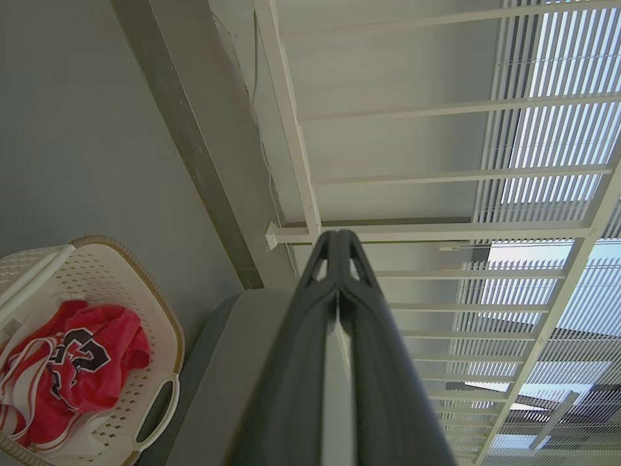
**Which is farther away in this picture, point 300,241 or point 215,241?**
point 300,241

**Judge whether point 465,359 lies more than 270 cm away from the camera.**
No.

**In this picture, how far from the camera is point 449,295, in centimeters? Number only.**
121.9

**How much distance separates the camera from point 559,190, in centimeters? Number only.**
88.3

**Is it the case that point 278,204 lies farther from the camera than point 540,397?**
No.

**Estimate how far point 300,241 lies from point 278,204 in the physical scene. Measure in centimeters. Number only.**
19.1

